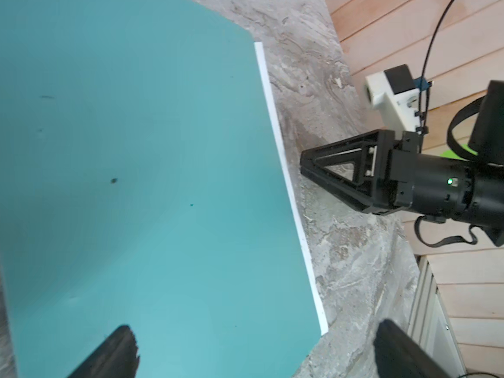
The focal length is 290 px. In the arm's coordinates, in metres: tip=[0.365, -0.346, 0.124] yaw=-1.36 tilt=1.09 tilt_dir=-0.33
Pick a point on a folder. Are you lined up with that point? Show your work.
Folder: at (126, 174)
Where the gripper would land if lowered vertically: (116, 322)
Gap right in the image ~ -0.009 m, ignoring height (the point only appears right of the landing spot because of the viewpoint)
Gap up in the image ~ 0.082 m
Image right, in the arm's axes = (cos(yaw), sin(yaw)) = (cos(-1.36), sin(-1.36)) = (0.209, -0.978)
Image up, in the arm's axes = (-sin(yaw), cos(yaw)) = (0.978, 0.209)
Move = gap right * image right + gap up * image up = -0.009 * (0.209, -0.978) + 0.082 * (0.978, 0.209) = (0.078, 0.026) m
Target = tip + move = (0.365, -0.346) + (0.078, 0.026) = (0.443, -0.320) m
Length of the move = sqrt(0.078**2 + 0.026**2) = 0.082 m
Lined up (within 0.02 m)? 0.082 >= 0.02, so no
